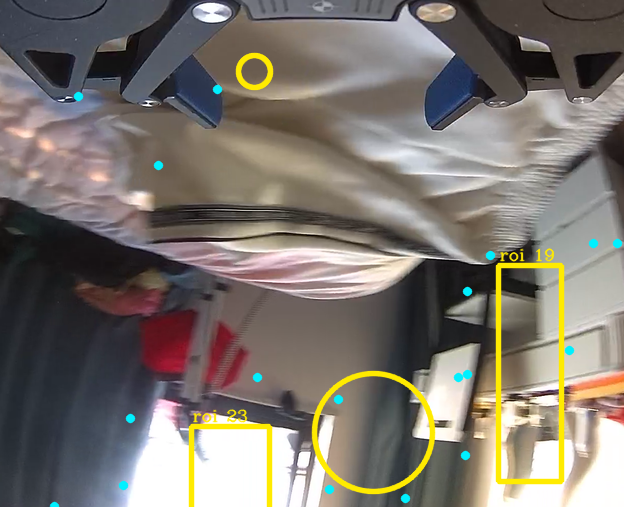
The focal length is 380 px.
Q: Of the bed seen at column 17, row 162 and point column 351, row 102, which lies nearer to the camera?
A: point column 351, row 102
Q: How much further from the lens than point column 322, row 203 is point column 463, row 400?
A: 29.5 inches
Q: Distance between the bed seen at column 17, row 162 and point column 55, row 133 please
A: 7.2 inches
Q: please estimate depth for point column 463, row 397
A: 45.2 inches
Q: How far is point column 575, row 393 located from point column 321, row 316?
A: 48.8 inches
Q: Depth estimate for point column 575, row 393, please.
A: 34.8 inches
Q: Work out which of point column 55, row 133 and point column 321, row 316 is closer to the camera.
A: point column 55, row 133
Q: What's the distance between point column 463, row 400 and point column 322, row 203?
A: 41.1 inches
